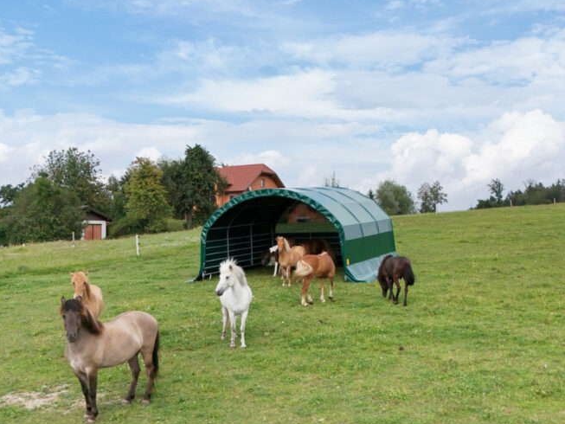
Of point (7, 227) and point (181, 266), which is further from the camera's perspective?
point (7, 227)

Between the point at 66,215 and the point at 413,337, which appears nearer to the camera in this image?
the point at 413,337

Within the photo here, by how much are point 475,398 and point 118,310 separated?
32.6 feet

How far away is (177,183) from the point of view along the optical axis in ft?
226

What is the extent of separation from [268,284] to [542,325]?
9555mm

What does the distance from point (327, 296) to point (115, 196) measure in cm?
7130

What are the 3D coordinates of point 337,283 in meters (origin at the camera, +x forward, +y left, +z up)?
(17.64, -1.99, -2.57)

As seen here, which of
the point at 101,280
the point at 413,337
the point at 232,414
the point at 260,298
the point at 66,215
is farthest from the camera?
the point at 66,215

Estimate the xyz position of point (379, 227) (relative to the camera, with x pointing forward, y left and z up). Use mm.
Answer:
(21921, -4331, -681)

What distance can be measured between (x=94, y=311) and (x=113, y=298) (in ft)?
22.3

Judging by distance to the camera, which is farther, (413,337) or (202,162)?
(202,162)

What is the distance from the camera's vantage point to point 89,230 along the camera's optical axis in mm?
64749

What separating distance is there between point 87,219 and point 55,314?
52743mm

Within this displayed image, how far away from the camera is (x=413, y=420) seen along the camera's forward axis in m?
6.24

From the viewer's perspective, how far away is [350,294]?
50.8ft

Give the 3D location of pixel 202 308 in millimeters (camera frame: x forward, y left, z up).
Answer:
(13783, 2230, -2707)

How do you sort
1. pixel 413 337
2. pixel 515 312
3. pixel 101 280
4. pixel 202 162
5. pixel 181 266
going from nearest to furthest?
pixel 413 337 < pixel 515 312 < pixel 101 280 < pixel 181 266 < pixel 202 162

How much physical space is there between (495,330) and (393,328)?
7.07ft

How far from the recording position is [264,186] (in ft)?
251

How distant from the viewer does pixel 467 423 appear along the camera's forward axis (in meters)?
6.15

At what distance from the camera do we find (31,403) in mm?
7545

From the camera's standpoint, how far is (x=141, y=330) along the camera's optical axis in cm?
734

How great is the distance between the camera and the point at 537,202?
78120 mm
